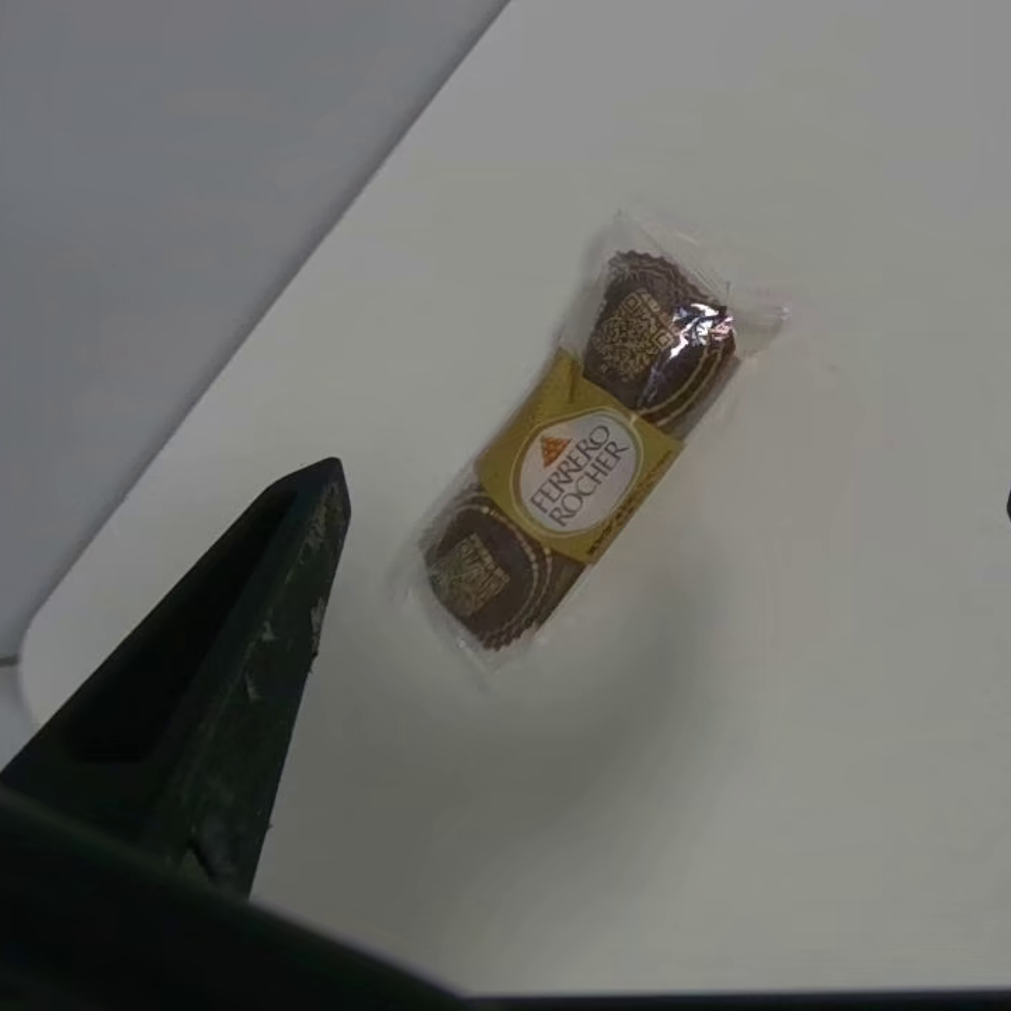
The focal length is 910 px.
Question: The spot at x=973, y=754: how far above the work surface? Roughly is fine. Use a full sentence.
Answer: The spot at x=973, y=754 is 0 millimeters above the work surface.

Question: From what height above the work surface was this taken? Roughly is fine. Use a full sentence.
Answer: The camera is 254 millimeters above the work surface.

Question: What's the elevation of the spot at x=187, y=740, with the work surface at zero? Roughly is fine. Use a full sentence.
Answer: The spot at x=187, y=740 is 196 millimeters above the work surface.

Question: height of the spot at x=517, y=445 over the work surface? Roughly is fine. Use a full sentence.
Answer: Measured up from the work surface, the spot at x=517, y=445 is at 35 millimeters.

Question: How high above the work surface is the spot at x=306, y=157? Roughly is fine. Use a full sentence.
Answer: Relative to the work surface, the height of the spot at x=306, y=157 is 21 millimeters.

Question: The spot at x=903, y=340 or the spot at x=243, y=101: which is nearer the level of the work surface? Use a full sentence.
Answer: The one that's lower is the spot at x=903, y=340.

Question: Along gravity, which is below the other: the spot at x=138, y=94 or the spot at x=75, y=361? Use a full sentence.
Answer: Of the spot at x=138, y=94 and the spot at x=75, y=361, the spot at x=75, y=361 is lower.

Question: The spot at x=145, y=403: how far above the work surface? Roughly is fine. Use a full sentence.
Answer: Relative to the work surface, the height of the spot at x=145, y=403 is 16 millimeters.

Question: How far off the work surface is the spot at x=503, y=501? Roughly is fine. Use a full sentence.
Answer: The spot at x=503, y=501 is 38 millimeters above the work surface.

